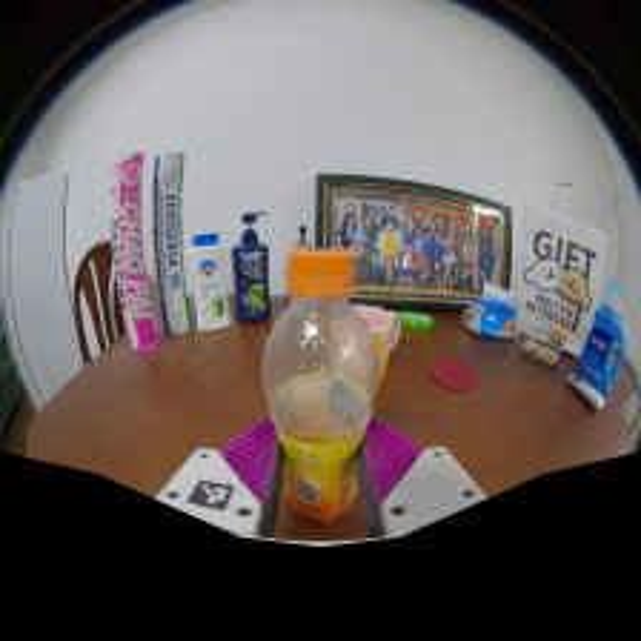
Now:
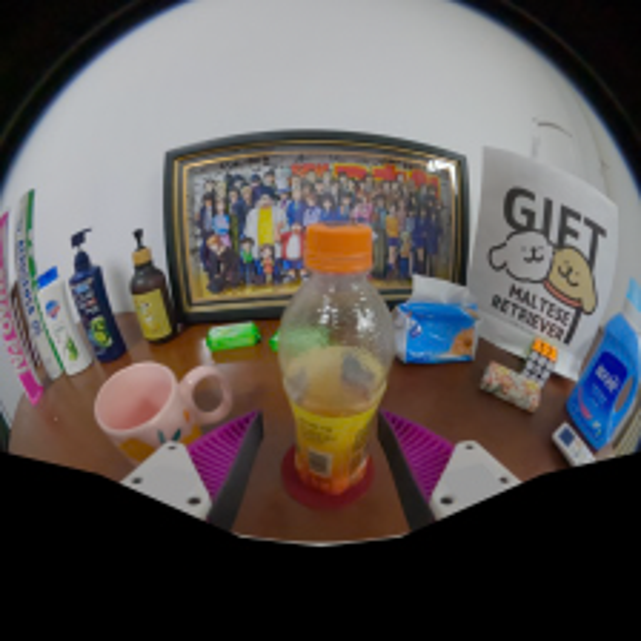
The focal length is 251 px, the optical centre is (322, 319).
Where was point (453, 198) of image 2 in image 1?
[502, 237]
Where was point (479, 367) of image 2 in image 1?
[520, 341]
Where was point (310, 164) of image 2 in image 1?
[417, 206]
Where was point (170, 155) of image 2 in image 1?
[321, 178]
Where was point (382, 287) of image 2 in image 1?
[456, 295]
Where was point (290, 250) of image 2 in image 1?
[404, 262]
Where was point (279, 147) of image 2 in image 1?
[398, 191]
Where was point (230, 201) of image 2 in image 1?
[366, 222]
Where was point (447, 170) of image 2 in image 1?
[499, 217]
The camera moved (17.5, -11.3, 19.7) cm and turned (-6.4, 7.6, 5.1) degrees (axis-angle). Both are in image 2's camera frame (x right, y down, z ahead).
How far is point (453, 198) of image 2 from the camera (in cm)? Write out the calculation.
Same point in image 1: (502, 237)
Lens distortion: too large to triangulate
Depth ≈ 43.0 cm
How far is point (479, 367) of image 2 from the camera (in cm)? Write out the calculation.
Same point in image 1: (520, 341)
Lens distortion: too large to triangulate
Depth ≈ 33.6 cm
